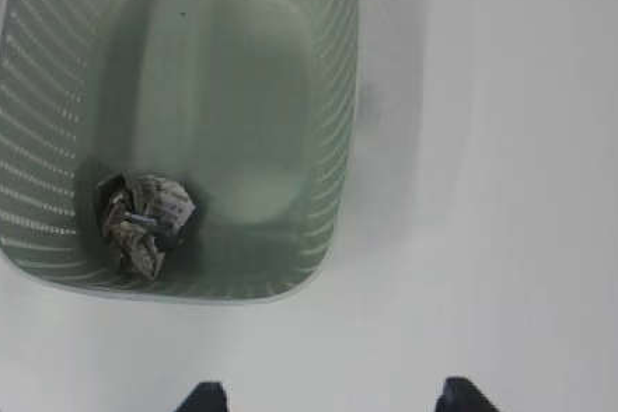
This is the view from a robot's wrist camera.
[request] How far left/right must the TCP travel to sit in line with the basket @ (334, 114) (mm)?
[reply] right 7 millimeters
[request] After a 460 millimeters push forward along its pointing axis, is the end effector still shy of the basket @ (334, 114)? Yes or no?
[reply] no
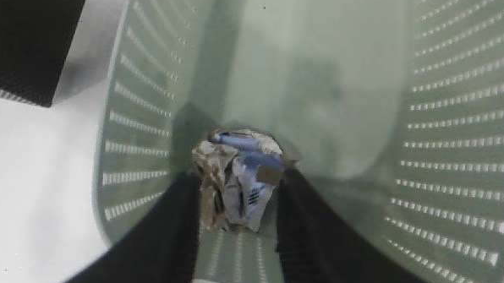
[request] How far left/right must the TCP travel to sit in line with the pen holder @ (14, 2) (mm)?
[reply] left 93 millimeters
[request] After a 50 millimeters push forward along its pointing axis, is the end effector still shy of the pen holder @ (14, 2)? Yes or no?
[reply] yes
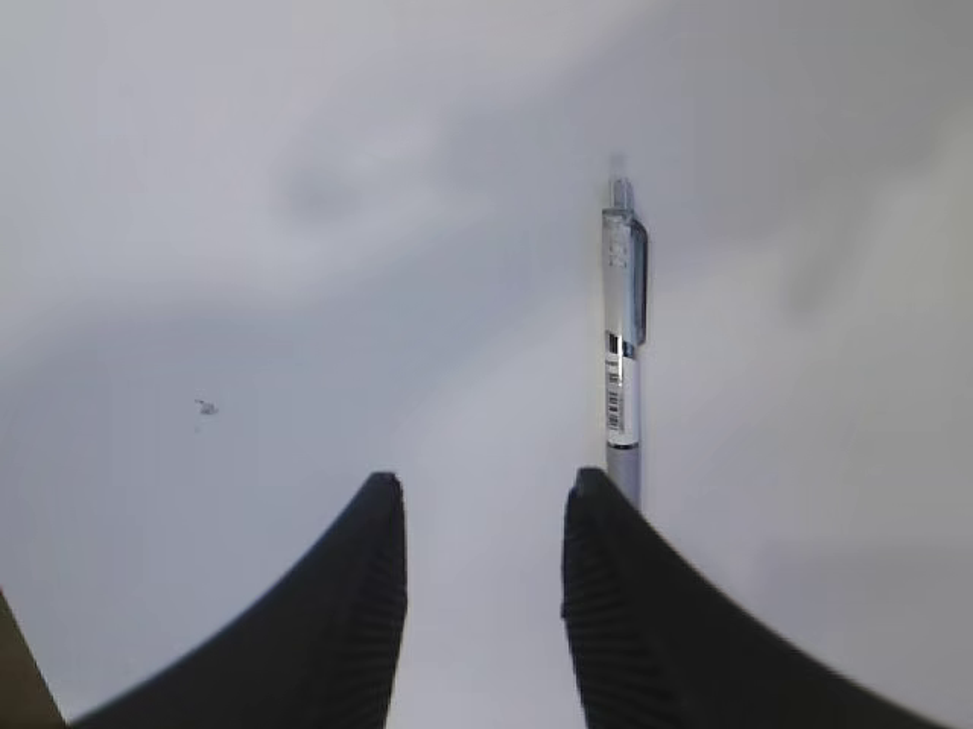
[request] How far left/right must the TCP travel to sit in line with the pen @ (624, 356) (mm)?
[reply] right 52 millimeters
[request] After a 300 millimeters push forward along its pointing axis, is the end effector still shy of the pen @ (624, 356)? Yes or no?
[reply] no
